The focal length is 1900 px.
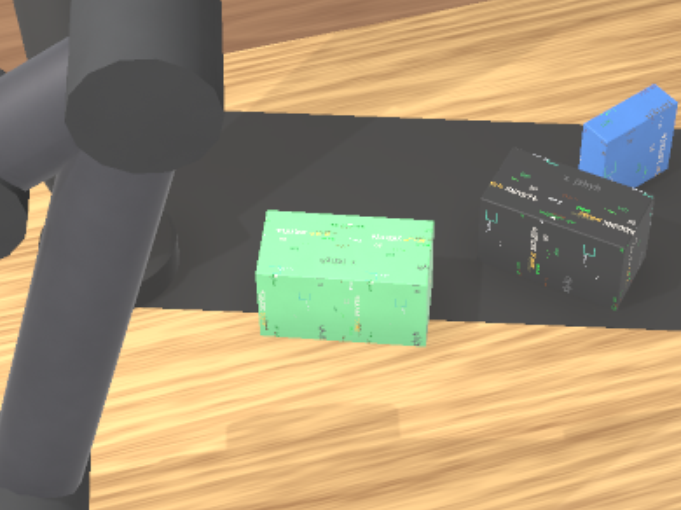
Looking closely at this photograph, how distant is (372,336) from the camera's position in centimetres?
147.8

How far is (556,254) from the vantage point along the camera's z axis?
1490 mm

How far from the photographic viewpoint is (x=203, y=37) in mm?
947

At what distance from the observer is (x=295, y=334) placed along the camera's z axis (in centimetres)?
148.7

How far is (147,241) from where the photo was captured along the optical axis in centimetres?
104.4

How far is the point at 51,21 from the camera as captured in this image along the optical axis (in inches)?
51.57

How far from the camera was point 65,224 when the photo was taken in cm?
102.6

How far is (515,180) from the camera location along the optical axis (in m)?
1.50
